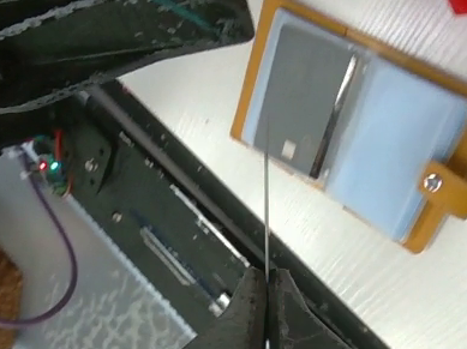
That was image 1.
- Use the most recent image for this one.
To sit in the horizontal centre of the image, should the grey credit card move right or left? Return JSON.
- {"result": "left"}
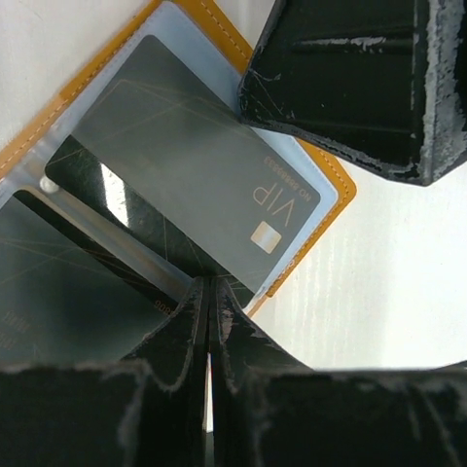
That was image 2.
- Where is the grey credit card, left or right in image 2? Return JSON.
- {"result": "left"}
